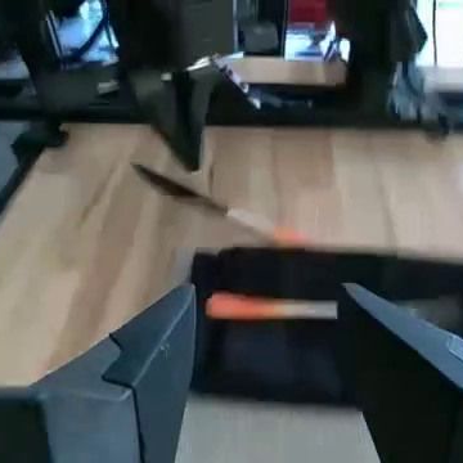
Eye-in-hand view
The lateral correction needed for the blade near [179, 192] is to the left.
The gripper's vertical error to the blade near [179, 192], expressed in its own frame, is 5.0 centimeters down.
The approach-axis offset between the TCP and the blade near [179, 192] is 29.8 centimeters.
